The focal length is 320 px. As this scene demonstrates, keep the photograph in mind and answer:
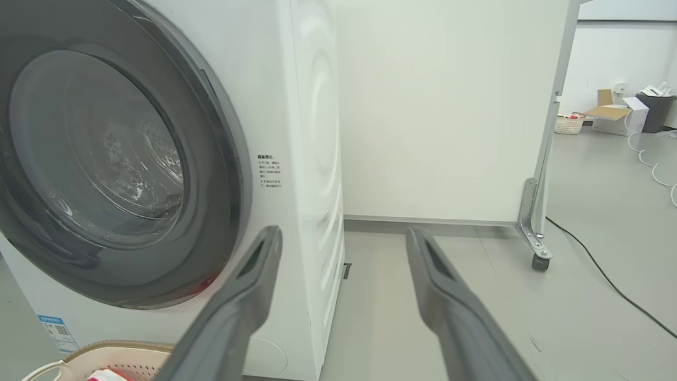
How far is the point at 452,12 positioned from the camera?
0.682 metres

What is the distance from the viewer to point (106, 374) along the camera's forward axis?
49.3cm

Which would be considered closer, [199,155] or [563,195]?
[199,155]

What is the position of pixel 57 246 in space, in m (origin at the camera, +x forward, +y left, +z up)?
(0.459, 0.428, -0.085)

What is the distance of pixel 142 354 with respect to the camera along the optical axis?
526mm

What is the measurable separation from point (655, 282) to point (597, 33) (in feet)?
8.704

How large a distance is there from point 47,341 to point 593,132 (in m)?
3.532

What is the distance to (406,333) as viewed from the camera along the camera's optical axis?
0.711m

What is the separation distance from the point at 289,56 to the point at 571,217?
1.272m

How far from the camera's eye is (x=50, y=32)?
1.140ft

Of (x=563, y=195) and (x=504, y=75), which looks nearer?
(x=504, y=75)

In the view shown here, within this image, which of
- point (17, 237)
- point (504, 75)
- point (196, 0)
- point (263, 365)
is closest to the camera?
point (196, 0)

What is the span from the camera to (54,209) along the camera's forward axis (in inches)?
18.39

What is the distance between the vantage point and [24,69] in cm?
38.9

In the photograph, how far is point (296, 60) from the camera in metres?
0.399

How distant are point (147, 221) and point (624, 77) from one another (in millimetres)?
3617

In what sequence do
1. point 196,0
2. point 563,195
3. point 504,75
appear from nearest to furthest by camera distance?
point 196,0 → point 504,75 → point 563,195

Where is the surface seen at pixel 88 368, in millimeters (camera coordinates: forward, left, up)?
(514, 435, -309)

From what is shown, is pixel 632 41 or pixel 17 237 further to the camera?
pixel 632 41

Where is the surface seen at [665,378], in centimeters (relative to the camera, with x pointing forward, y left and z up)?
(56.9, -61.9, -35.5)

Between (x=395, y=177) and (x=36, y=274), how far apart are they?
0.824 m

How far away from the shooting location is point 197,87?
34.3cm

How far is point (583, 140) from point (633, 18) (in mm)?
1098
